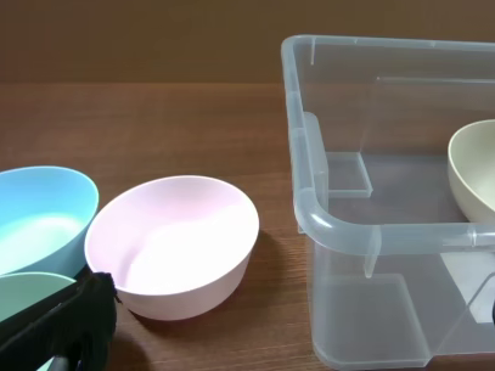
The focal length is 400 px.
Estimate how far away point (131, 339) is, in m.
0.26
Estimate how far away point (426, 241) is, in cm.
16.5
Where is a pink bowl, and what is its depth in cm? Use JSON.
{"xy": [173, 232], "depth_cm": 33.0}
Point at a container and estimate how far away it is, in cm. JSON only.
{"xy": [383, 95], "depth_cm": 41.0}
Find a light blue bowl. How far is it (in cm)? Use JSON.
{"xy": [5, 225], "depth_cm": 32.7}
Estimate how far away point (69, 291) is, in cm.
8.0
